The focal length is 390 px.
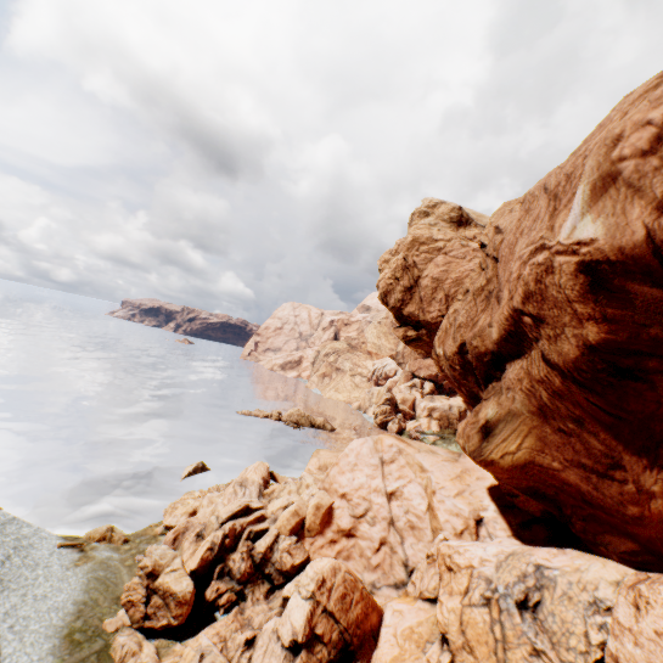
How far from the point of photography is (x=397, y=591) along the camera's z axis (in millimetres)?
20079

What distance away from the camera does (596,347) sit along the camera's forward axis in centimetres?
1073

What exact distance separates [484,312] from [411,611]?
13.4m

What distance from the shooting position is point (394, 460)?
73.1 feet

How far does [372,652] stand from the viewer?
16740 millimetres

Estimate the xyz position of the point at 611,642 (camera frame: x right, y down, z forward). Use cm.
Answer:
(764, 853, 1139)

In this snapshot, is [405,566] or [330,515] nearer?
[405,566]

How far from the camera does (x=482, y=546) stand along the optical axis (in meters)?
15.9

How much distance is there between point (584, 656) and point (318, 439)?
50952 mm

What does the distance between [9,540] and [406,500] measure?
2233cm

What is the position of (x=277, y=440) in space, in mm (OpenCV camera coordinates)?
(-7755, 15488, 55547)

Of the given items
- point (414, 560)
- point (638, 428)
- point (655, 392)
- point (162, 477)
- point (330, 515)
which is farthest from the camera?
point (162, 477)

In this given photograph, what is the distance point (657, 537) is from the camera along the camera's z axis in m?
11.7

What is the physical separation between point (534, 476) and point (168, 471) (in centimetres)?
3363

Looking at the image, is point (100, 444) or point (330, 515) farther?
point (100, 444)

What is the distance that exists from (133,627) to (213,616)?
3.75 m

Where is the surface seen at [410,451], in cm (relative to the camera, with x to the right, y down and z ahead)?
(431, 664, 2207)

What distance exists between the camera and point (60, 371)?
214 feet

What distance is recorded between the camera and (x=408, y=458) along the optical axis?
72.1 feet

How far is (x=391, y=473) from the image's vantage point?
22.0 meters

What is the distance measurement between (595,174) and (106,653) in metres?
24.5

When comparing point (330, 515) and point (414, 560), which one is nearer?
point (414, 560)

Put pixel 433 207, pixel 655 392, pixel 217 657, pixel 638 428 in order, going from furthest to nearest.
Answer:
pixel 433 207 → pixel 217 657 → pixel 638 428 → pixel 655 392
